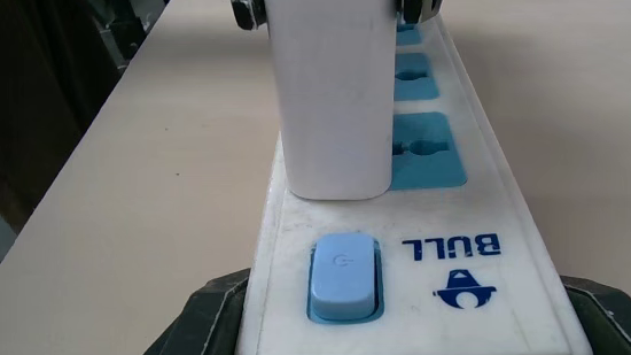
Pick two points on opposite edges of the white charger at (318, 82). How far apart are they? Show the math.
Physical size ≈ 2.1 cm
Edges: (277, 82), (392, 82)
Size in pixels = 392 - 277 = 115 px
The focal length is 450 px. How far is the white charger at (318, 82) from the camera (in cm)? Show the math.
Depth = focal length × physical size / size in pixels = 450 × 2.1 / 115 = 8.2 cm
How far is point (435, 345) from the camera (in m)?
0.07
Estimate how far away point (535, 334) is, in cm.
6.8
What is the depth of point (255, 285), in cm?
7.8
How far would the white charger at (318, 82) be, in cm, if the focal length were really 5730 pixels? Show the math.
Depth = focal length × physical size / size in pixels = 5730 × 2.1 / 115 = 104.6 cm
